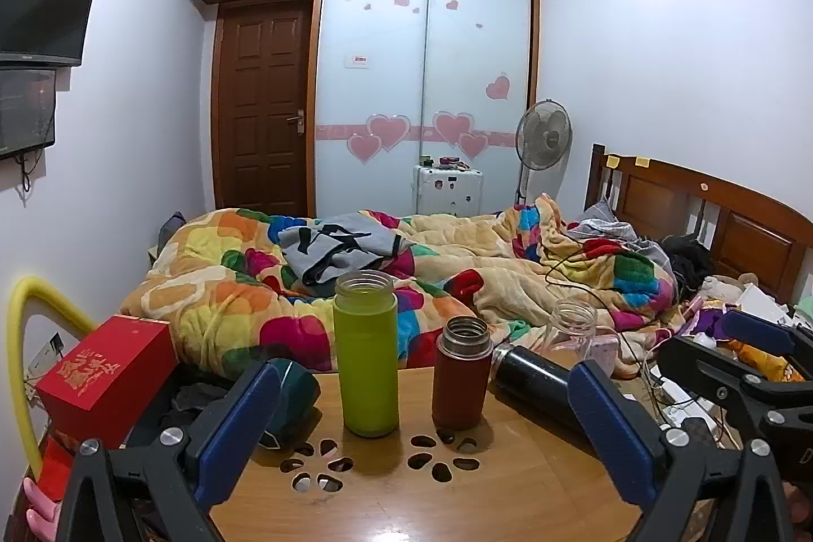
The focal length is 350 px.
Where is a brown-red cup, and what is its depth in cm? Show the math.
Location: (461, 372)
Endpoints: (434, 370), (489, 375)
Span in the image = sqrt((489 - 434)**2 + (375 - 370)**2) = 55 px
Physical span ~ 5.7 cm
Depth = focal length * physical span / span in the image = 350 * 5.7 / 55 = 36.3 cm
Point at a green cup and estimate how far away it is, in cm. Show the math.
Location: (367, 354)
Endpoints: (337, 354), (398, 353)
Span in the image = sqrt((398 - 337)**2 + (354 - 353)**2) = 61 px
Physical span ~ 6.0 cm
Depth = focal length * physical span / span in the image = 350 * 6.0 / 61 = 34.4 cm
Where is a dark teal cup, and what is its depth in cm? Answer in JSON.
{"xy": [292, 397], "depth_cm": 33.0}
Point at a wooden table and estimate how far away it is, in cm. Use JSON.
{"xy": [425, 537], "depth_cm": 23.7}
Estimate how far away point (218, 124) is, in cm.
232.5
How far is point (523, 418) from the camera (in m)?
0.388
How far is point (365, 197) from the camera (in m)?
2.299
